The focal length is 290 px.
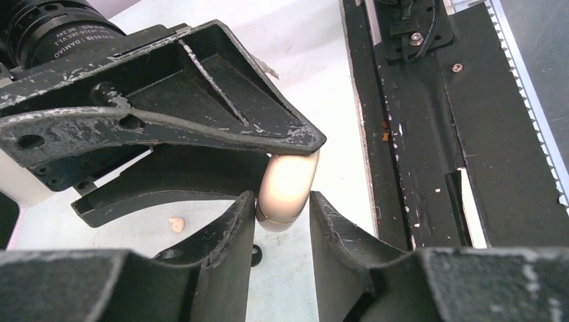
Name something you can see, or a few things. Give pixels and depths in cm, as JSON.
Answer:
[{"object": "cream earbud", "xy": [176, 223], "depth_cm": 40.3}]

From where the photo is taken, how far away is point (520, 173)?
0.25 m

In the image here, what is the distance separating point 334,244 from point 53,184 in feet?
0.45

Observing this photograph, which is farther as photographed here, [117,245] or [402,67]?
[117,245]

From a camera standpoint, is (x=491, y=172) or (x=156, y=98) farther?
(x=491, y=172)

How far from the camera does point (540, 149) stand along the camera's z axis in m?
0.25

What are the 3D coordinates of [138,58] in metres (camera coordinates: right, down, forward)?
(-0.062, -0.043, 0.120)

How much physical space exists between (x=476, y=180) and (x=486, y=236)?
1.93 inches

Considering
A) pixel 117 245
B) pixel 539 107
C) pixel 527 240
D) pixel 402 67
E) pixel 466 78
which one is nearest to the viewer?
pixel 527 240

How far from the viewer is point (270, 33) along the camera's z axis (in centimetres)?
43.4

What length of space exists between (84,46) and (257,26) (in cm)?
35.1

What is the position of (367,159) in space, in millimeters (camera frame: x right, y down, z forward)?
(90, -3, 320)

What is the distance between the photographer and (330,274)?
0.08 m

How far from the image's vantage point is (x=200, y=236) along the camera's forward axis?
0.09m

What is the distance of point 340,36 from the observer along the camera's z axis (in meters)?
0.38

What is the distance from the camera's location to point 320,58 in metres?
0.38

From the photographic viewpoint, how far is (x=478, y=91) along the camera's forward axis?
0.918ft

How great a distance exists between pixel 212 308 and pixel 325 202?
66 mm
